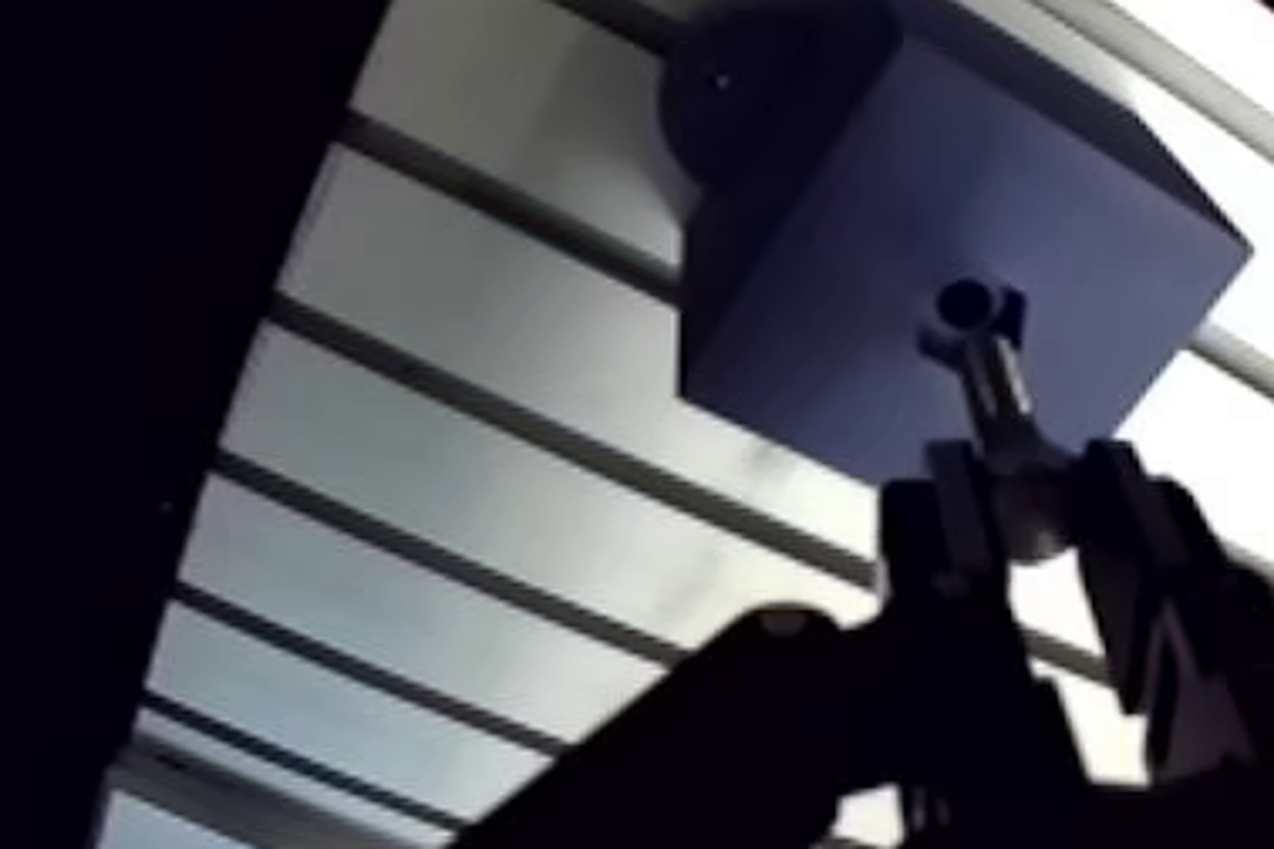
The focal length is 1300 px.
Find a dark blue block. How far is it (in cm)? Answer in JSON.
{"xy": [908, 163], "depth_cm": 20.5}
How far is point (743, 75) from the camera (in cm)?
25.6
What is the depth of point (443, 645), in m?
0.341
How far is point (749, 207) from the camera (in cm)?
23.6
